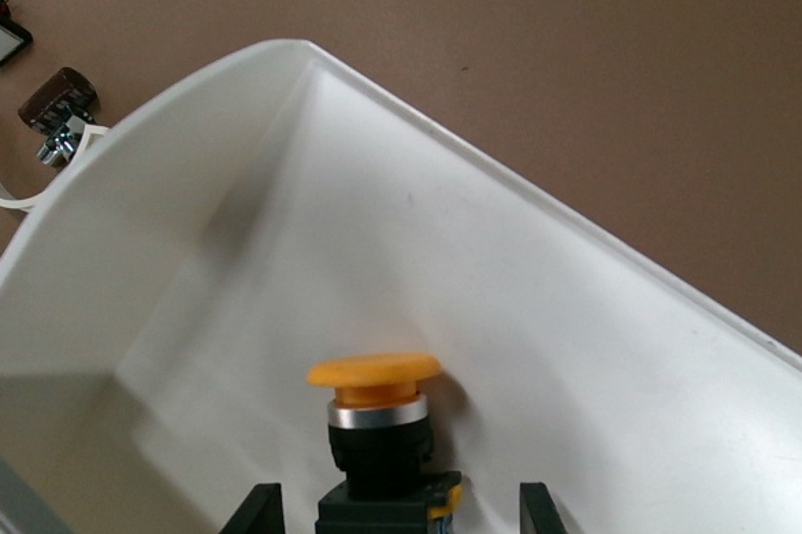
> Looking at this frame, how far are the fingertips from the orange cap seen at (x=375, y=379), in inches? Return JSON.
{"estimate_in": 1.7}
